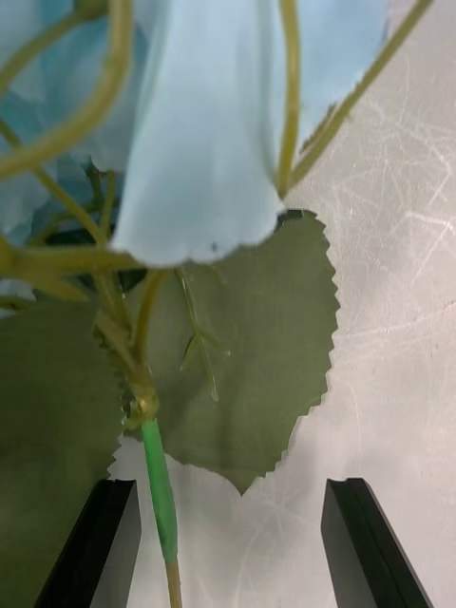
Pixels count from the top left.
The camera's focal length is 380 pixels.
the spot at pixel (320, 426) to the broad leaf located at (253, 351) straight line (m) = 0.033
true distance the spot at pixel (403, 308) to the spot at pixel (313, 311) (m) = 0.026
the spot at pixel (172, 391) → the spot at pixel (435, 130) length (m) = 0.102
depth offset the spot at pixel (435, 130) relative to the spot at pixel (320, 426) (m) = -0.022
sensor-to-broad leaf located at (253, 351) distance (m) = 0.111
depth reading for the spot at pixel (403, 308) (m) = 0.107
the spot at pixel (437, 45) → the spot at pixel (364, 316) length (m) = 0.070
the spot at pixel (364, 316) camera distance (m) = 0.108
